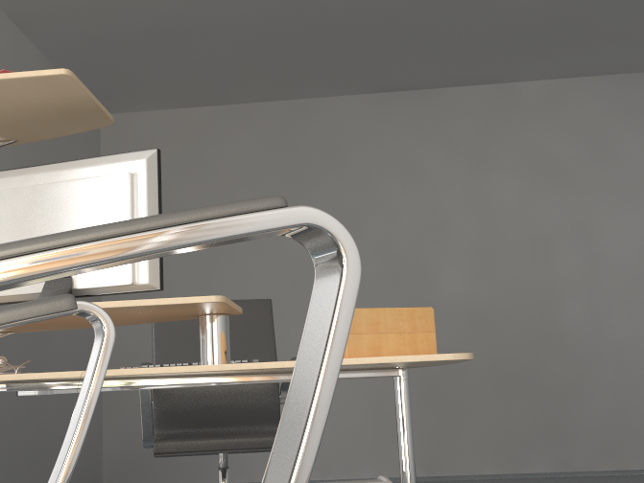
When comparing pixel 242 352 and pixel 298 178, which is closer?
pixel 242 352

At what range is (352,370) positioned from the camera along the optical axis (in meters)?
2.23

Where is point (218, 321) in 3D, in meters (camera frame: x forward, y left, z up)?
(2.21, 0.27, -0.21)

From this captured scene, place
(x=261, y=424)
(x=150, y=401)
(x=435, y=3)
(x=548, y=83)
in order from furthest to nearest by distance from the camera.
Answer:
(x=548, y=83)
(x=435, y=3)
(x=261, y=424)
(x=150, y=401)

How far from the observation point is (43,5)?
4.94 metres

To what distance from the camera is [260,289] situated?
21.6ft

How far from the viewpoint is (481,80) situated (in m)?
6.66

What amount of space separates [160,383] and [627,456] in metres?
5.02

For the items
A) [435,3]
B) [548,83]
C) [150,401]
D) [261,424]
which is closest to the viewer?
[150,401]

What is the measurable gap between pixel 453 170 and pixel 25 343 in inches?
136

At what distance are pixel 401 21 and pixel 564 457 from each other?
3.30m

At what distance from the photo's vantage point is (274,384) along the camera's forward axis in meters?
3.27

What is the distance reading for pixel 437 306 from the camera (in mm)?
6486

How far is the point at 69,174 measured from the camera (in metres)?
2.23

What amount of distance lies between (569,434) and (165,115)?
3944 millimetres

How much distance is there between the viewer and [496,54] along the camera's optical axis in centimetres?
617

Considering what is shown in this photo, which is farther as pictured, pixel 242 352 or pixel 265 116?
pixel 265 116

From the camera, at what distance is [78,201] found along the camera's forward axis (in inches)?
86.2

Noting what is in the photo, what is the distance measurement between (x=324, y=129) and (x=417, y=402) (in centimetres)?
223

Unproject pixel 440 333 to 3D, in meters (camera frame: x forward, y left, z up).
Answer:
(6.45, -0.88, -0.69)

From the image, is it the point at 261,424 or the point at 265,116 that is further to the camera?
the point at 265,116

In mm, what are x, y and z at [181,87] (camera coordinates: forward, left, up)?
(6406, 1063, 1169)

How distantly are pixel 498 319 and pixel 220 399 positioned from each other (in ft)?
12.0
